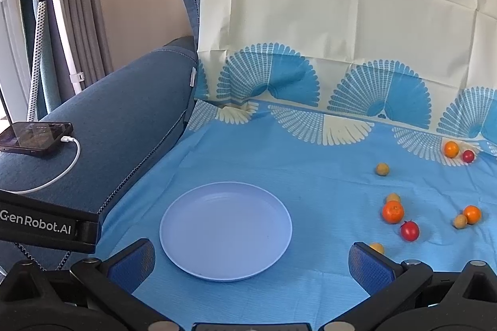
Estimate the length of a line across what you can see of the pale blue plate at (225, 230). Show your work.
True span ≈ 19.3 cm
Edge pixels: (159, 231), (292, 231)
Span in the image = 292 − 159 = 133 px
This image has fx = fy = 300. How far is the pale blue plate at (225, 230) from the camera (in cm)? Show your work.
Depth = focal length × true span ÷ span in the image = 300 × 19.3 ÷ 133 = 43.5 cm
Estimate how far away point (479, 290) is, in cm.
6.9
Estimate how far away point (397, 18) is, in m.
0.568
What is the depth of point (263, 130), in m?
0.667
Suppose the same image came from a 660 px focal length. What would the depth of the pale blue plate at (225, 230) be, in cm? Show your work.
Depth = focal length × true span ÷ span in the image = 660 × 19.3 ÷ 133 = 95.8 cm
